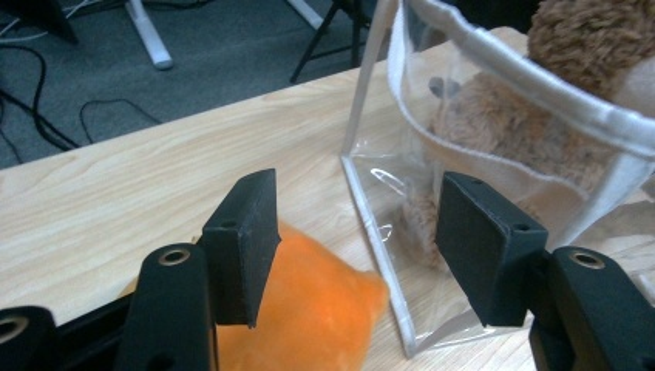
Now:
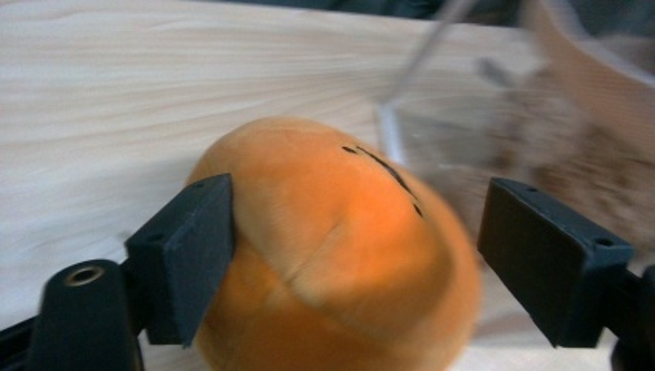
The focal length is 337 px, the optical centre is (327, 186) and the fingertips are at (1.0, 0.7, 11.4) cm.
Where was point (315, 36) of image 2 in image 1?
[278, 114]
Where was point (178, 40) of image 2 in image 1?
[171, 158]
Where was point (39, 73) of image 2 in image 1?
[80, 218]
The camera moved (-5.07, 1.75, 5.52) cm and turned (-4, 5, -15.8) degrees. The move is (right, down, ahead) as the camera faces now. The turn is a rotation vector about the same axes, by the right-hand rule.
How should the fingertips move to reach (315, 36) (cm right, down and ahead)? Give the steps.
In image 1: (278, 114)
Lens distortion: small
Corrected for the turn = (278, 114) rotated by (4, -5, 15.8) degrees = (272, 73)
Parallax in x = 272 - 315 = -43 px
Pixels from centre = 272 - 327 = -55 px
Depth = (focal length * move right - pixels from centre * move ahead) / parallax = (337 * (-5.07) - (-55) * 5.52) / (-43) = (-1708.59 - (-303.6)) / (-43) = -1404.99 / (-43) = 32.7 cm
Right of the camera = (x - centre x) * depth / focal length = (315 - 327) * 32.7 / 337 = -1.2 cm
Down from the camera = (y - centre y) * depth / focal length = (36 - 186) * 32.7 / 337 = -14.6 cm
Offset = (right, down, depth) - fingertips = (-1.2, -14.6, 32.7) - (1.0, 0.7, 11.4) = (-2.2, -15.3, 21.3) cm
Between the fingers? no
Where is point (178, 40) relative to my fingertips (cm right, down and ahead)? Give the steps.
In image 1: (171, 158)
Lens distortion: small
Corrected for the turn = (171, 158) rotated by (4, -5, 15.8) degrees = (150, 84)
Parallax in y = 84 - 40 = 44 px
Pixels from centre = 84 - 186 = -102 px
Depth = (focal length * move down - pixels from centre * move ahead) / parallax = (337 * 1.75 - (-102) * 5.52) / 44 = (589.75 - (-563.04)) / 44 = 1152.79 / 44 = 26.2 cm
Right of the camera ≈ -11.7 cm
Down from the camera ≈ -11.4 cm
Offset = (right, down, depth) - fingertips = (-11.7, -11.4, 26.2) - (1.0, 0.7, 11.4) = (-12.7, -12.1, 14.8) cm
Between the fingers? no
